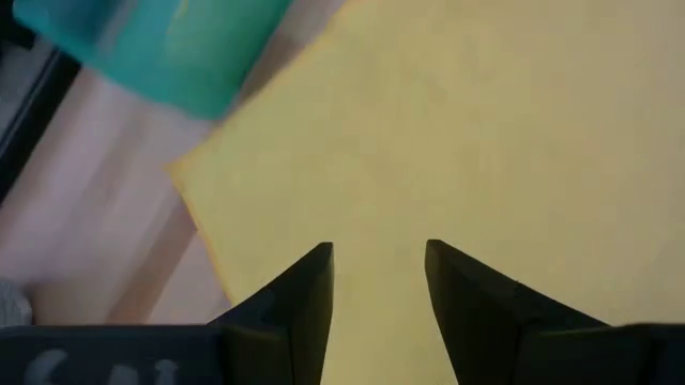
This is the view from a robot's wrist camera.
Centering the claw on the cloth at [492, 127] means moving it 0.072 meters right and 0.025 meters up.
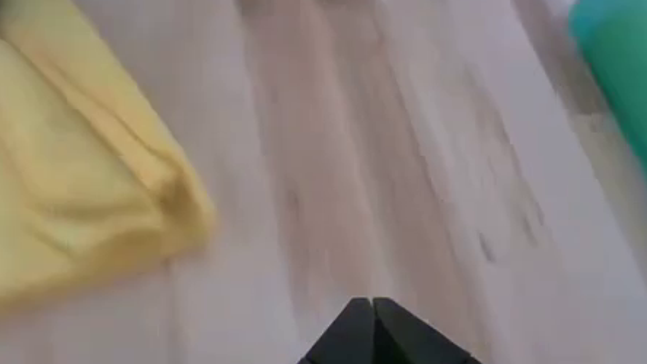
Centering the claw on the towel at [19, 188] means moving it 0.129 meters left and 0.008 meters up.
